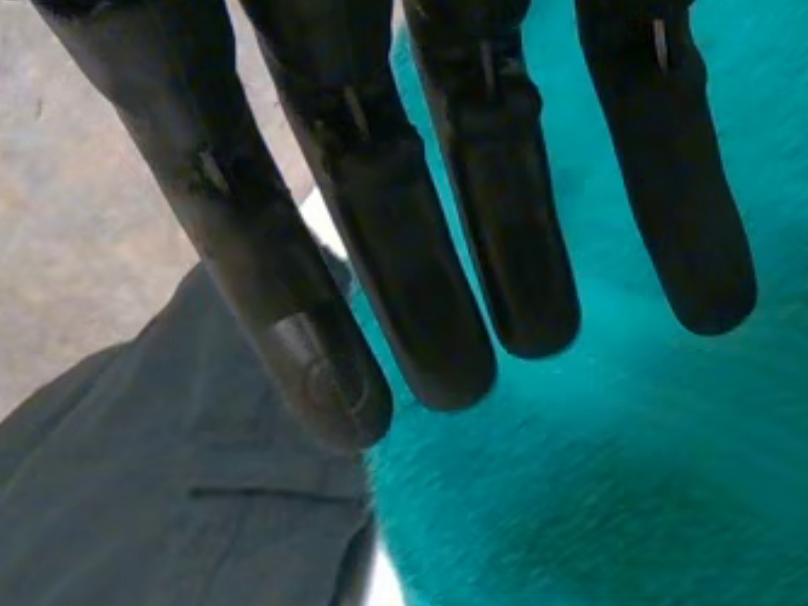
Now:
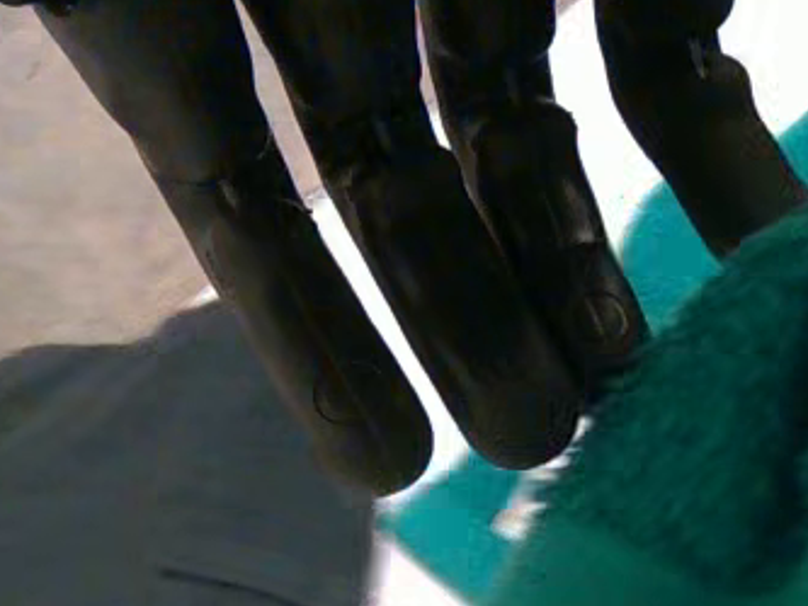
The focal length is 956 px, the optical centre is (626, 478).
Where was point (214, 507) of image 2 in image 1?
[230, 429]
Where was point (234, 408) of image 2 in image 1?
[233, 339]
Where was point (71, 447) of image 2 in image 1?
[110, 415]
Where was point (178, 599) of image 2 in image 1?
[210, 514]
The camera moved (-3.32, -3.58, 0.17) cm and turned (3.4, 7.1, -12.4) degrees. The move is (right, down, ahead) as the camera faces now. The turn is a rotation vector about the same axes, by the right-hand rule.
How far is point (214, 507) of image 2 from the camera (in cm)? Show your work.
In image 1: (230, 429)
Lens distortion: small
With the camera's turn undone = (230, 429) rotated by (-3.4, -7.1, 12.4) degrees = (101, 382)
Disparity in y = 382 − 507 = -125 px
Pixels from centre = 382 − 478 = -96 px
Depth = (focal length × move down − pixels from centre × move ahead) ÷ disparity = (956 × (-3.58) − (-96) × 0.17) ÷ (-125) = (-3422.48 − (-16.32)) ÷ (-125) = -3406.16 ÷ (-125) = 27.2 cm
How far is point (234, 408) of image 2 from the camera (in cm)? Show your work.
In image 1: (233, 339)
Lens distortion: small
With the camera's turn undone = (233, 339) rotated by (-3.4, -7.1, 12.4) degrees = (128, 292)
Disparity in y = 292 − 408 = -116 px
Pixels from centre = 292 − 478 = -186 px
Depth = (focal length × move down − pixels from centre × move ahead) ÷ disparity = (956 × (-3.58) − (-186) × 0.17) ÷ (-116) = (-3422.48 − (-31.62)) ÷ (-116) = -3390.86 ÷ (-116) = 29.2 cm
